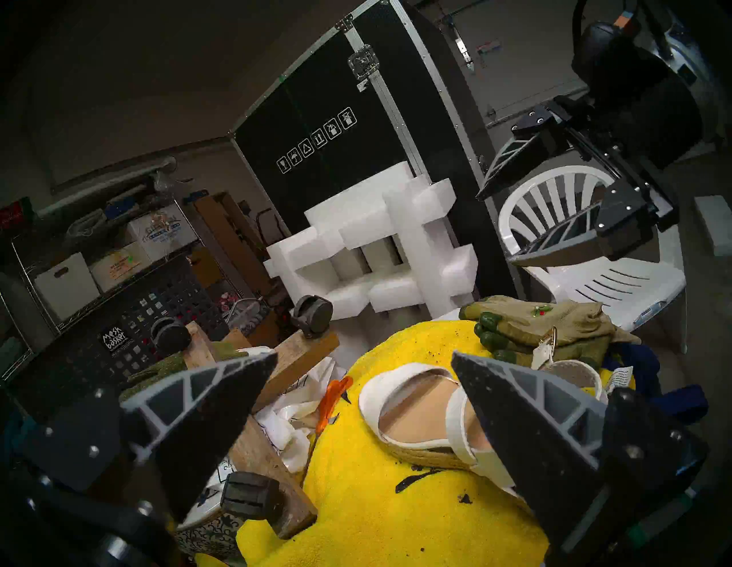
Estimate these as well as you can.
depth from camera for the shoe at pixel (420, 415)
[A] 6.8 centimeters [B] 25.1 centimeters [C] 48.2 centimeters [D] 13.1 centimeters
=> [B] 25.1 centimeters
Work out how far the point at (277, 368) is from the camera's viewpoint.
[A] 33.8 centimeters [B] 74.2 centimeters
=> [A] 33.8 centimeters
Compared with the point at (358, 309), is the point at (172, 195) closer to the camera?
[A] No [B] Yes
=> [A] No
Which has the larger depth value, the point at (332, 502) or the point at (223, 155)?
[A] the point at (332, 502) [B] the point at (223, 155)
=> [B] the point at (223, 155)
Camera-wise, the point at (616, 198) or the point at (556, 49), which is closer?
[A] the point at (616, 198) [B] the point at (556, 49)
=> [A] the point at (616, 198)
